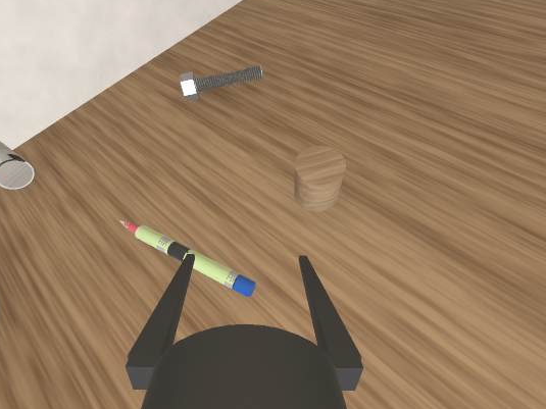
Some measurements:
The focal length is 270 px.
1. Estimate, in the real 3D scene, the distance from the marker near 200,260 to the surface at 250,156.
11.7 centimetres
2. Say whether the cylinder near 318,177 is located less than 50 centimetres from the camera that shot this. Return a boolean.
true
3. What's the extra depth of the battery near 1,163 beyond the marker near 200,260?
4.1 centimetres
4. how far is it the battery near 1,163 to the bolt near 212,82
22.6 centimetres
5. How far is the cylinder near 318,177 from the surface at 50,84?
57.8 centimetres
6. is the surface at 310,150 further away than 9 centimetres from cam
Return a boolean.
true
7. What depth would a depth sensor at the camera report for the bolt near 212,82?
31.0 centimetres
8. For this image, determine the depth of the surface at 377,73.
32.0 centimetres
